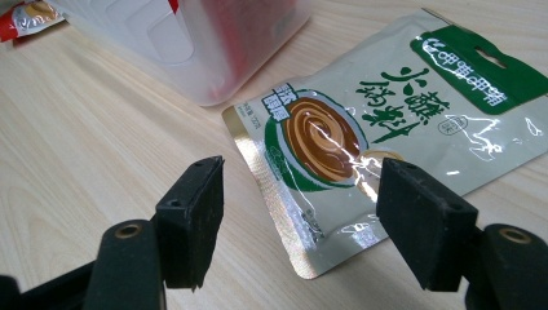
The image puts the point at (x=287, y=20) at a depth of 20.6 cm.
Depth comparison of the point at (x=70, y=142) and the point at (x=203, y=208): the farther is the point at (x=70, y=142).
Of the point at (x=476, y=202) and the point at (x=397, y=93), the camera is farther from the point at (x=397, y=93).
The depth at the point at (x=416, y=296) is 12.6 cm.
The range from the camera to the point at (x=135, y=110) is 22.5 cm.
